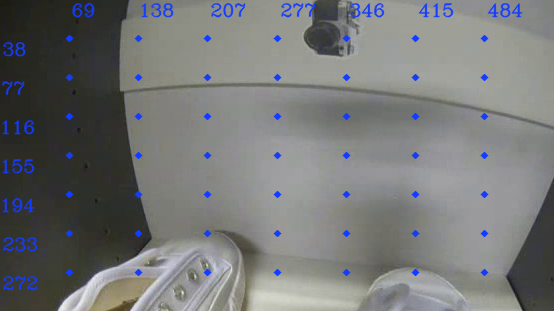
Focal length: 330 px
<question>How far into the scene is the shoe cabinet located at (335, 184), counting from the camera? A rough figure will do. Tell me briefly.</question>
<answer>Roughly 0.23 metres from the viewpoint.</answer>
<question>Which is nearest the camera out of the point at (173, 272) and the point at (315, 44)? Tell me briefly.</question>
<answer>The nearer one is the point at (173, 272).</answer>
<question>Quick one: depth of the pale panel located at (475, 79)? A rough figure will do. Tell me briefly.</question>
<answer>I'd say 0.18 metres.</answer>
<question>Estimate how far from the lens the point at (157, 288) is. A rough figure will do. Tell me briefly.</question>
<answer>0.14 metres, roughly.</answer>
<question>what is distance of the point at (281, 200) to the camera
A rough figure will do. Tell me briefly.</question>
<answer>That's 0.25 metres.</answer>
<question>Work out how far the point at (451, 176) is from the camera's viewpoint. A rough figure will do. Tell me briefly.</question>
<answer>Roughly 0.21 metres.</answer>
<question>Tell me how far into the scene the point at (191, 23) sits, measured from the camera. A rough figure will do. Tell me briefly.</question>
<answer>Somewhere near 0.22 metres.</answer>
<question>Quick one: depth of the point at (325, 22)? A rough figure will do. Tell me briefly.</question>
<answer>Close to 0.20 metres.</answer>
